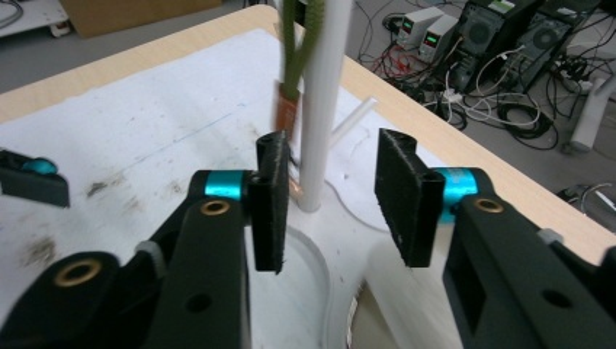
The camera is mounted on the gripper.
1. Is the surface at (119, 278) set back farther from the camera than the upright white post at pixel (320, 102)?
no
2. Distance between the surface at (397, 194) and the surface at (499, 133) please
143.1 centimetres
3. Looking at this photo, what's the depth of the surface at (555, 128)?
132.4 centimetres
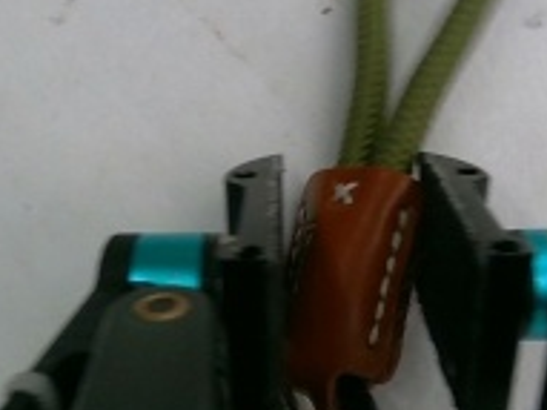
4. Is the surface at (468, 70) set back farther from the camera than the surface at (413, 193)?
yes
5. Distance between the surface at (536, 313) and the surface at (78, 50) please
9.6 centimetres
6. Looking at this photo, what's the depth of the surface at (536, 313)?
7.7 centimetres
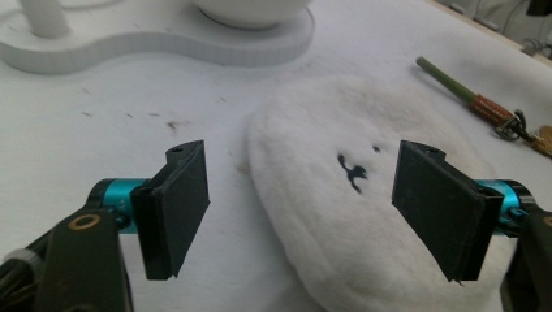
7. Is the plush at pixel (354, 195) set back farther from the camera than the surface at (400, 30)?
no
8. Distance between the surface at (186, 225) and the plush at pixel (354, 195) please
10.9 centimetres
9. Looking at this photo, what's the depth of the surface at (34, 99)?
15.9 centimetres
